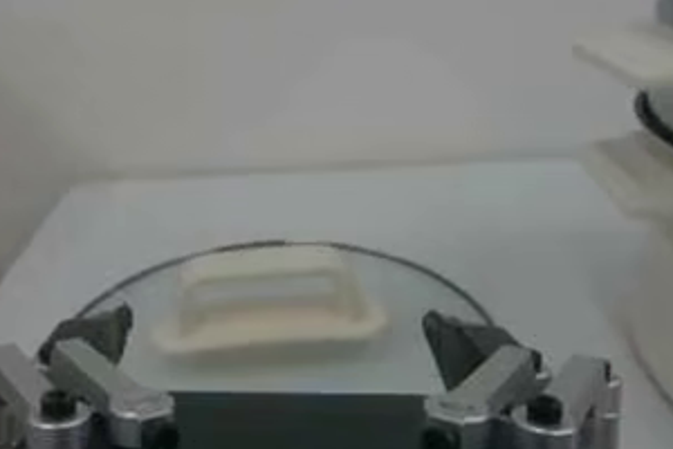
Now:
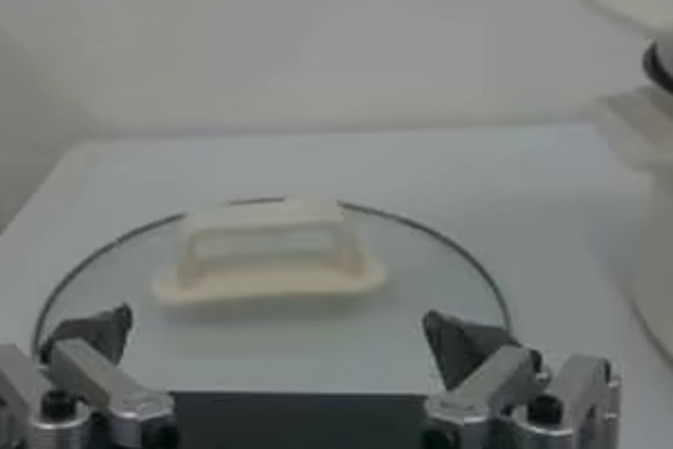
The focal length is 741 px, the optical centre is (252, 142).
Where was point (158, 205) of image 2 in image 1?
[157, 248]
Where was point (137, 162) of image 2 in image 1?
[136, 204]
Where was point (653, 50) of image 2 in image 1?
[644, 96]
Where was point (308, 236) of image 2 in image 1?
[308, 283]
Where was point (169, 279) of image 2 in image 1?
[171, 328]
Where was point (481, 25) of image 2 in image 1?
[474, 63]
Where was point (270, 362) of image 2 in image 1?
hidden
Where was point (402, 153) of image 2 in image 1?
[399, 191]
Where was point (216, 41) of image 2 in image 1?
[212, 82]
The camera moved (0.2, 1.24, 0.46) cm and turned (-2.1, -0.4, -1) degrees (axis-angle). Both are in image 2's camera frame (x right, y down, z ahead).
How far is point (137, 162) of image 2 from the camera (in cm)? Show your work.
Same point in image 1: (136, 204)
Lens distortion: small
Without the rotation = (136, 204) rotated by (2.1, 0.4, 1) degrees = (141, 175)
Disparity in y = 175 - 162 = 13 px
Pixels from centre = 175 - 142 = 33 px
Depth = (focal length × move down - pixels from centre × move ahead) / disparity = (741 × 1.24 - 33 × 0.46) / 13 = (918.84 - 15.18) / 13 = 903.66 / 13 = 69.5 cm
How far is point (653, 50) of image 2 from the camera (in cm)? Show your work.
Same point in image 1: (644, 96)
Lens distortion: small
Without the rotation = (644, 96) rotated by (2.1, 0.4, 1) degrees = (653, 75)
Disparity in y = 75 - 50 = 25 px
Pixels from centre = 75 - 142 = -67 px
Depth = (focal length × move down - pixels from centre × move ahead) / disparity = (741 × 1.24 - (-67) × 0.46) / 25 = (918.84 - (-30.82)) / 25 = 949.66 / 25 = 38.0 cm
